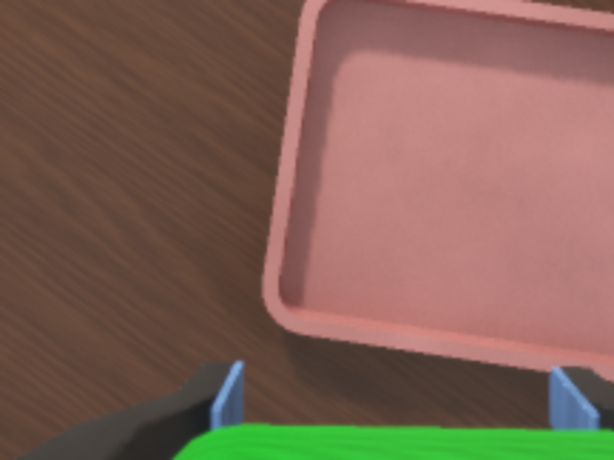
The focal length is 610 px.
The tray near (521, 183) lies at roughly 17.6 cm from the camera.
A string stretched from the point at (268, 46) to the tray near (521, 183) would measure 8.6 cm.
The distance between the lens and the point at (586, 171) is 17.4 cm.
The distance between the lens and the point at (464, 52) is 17.2 cm.
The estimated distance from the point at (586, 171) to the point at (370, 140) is 6.4 cm.
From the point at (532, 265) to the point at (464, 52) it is 6.6 cm.
